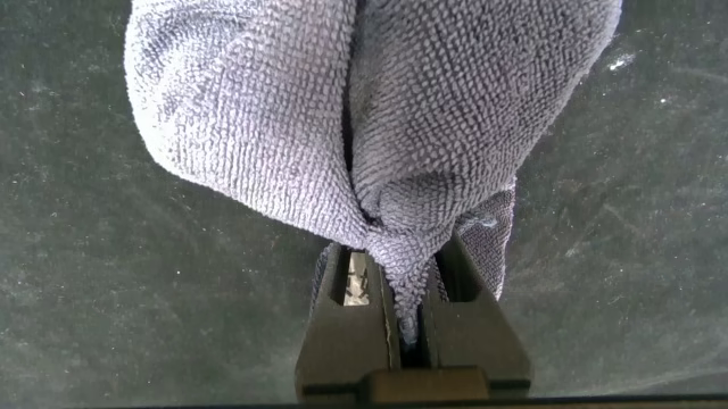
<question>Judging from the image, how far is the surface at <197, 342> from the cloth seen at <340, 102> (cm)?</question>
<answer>Somewhere around 15 centimeters.</answer>
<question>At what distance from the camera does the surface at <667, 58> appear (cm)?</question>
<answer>Around 13 centimeters.</answer>
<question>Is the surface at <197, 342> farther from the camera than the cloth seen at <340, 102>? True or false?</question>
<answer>true</answer>
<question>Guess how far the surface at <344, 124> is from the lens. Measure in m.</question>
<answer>About 0.08 meters.</answer>
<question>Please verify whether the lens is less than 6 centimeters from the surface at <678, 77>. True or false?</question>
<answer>false</answer>
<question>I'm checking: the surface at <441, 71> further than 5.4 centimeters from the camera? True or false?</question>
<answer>true</answer>
